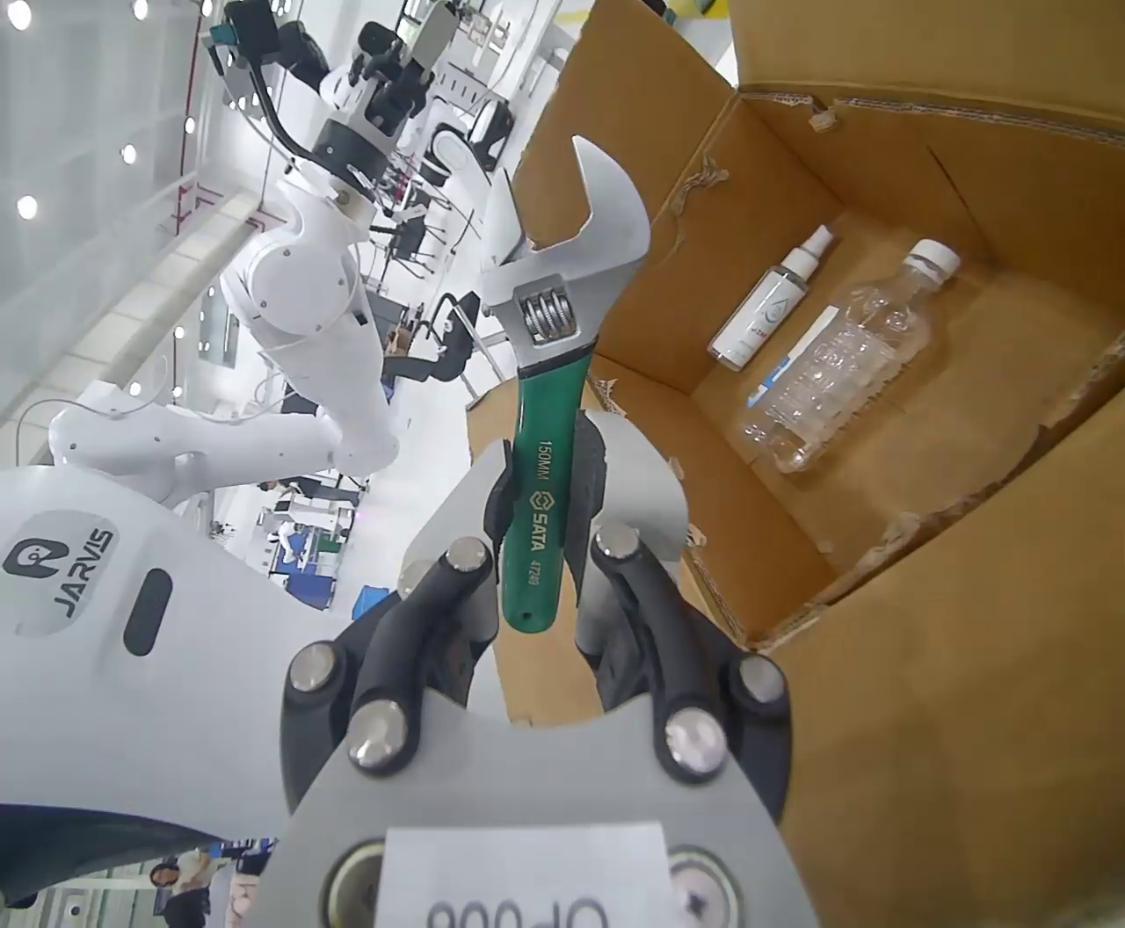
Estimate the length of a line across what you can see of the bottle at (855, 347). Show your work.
Real size ≈ 17.9 cm
Edge pixels: (758, 445), (953, 251)
Size in the image = sqrt((953 - 758)^2 + (445 - 251)^2) = 275 px
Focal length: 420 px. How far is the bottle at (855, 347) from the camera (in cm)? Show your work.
Distance = focal length * real size / size in the image = 420 * 17.9 / 275 = 27.3 cm
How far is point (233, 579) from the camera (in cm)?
37.4
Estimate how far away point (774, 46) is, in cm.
23.3
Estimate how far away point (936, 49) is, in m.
0.146
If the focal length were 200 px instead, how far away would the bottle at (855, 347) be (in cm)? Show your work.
Distance = focal length * real size / size in the image = 200 * 17.9 / 275 = 13.0 cm
